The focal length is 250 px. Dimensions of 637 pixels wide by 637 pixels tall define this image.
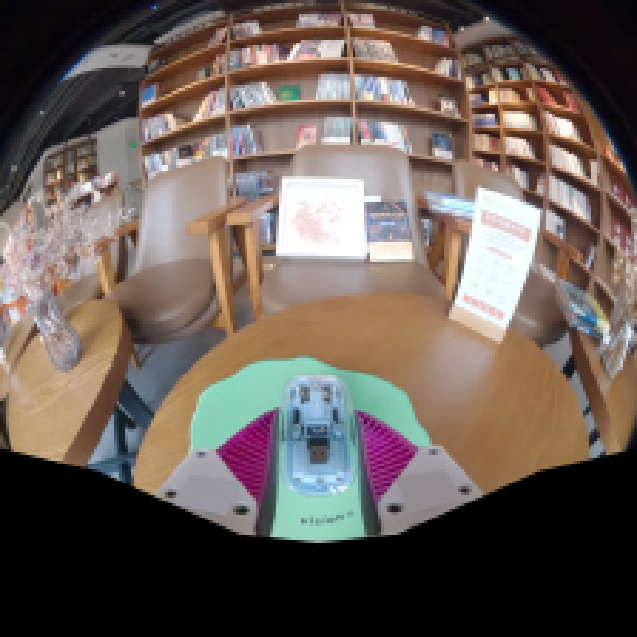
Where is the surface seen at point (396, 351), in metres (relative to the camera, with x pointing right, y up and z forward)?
(0.105, -0.045, 0.324)

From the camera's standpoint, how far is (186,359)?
1.03 m

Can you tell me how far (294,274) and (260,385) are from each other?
1.580 ft

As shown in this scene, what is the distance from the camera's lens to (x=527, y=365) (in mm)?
276

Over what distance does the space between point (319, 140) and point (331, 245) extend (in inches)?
53.27

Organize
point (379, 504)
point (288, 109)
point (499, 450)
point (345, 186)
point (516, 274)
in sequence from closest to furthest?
point (379, 504)
point (499, 450)
point (516, 274)
point (345, 186)
point (288, 109)

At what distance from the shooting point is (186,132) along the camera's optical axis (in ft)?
4.47

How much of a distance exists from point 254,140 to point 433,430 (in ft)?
6.32

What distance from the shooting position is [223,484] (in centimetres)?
7.4

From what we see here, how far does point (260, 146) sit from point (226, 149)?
0.862 ft

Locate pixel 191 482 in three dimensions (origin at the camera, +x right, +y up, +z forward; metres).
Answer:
(-0.049, -0.064, 0.071)

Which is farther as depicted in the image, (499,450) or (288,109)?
(288,109)

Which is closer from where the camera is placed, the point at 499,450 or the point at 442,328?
the point at 499,450

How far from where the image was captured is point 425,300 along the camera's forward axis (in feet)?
1.39

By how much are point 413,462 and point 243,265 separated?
44.60 inches

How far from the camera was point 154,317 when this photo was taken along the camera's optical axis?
0.57 m

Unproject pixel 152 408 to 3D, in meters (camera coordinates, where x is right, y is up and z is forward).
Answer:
(-0.683, -0.372, 0.799)

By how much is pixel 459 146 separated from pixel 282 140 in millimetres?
1420

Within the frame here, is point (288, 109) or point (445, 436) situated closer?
point (445, 436)

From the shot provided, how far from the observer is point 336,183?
0.77 meters

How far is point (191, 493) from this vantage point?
6.4cm

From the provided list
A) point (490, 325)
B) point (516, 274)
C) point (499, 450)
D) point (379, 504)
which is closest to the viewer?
point (379, 504)

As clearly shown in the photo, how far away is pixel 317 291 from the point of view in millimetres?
633
